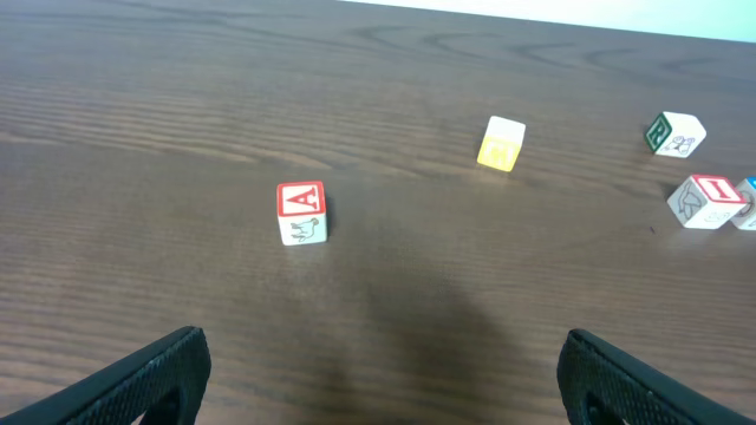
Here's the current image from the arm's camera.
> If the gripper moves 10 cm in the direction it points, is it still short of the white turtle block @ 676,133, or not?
Yep
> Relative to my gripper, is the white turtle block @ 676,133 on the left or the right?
From what I can see, right.
